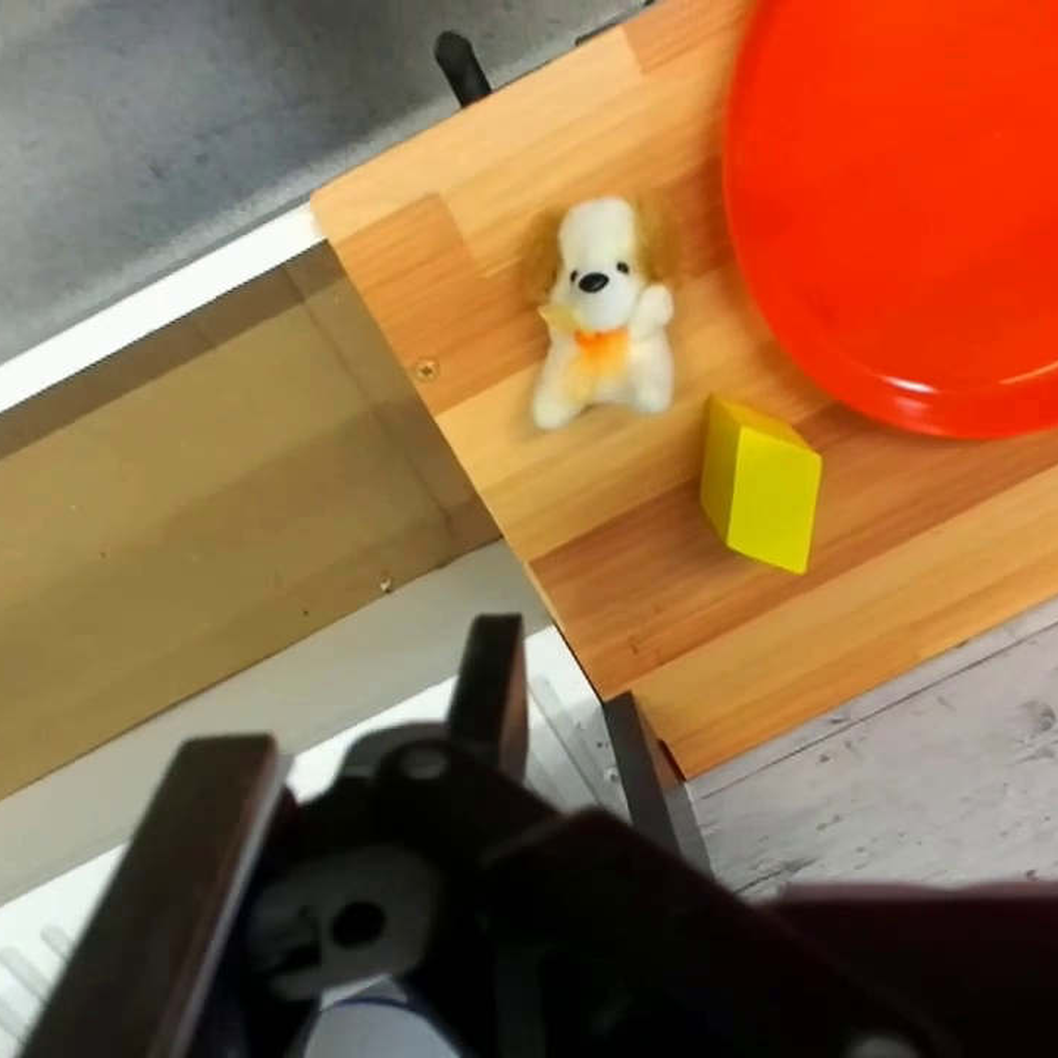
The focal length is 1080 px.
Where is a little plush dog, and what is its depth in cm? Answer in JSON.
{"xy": [597, 244], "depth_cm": 30.9}
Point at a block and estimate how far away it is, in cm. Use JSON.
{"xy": [760, 487], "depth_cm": 30.1}
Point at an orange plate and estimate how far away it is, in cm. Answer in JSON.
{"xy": [1014, 159], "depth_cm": 32.6}
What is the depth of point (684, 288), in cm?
34.1
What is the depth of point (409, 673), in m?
0.423
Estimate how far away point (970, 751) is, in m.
0.346
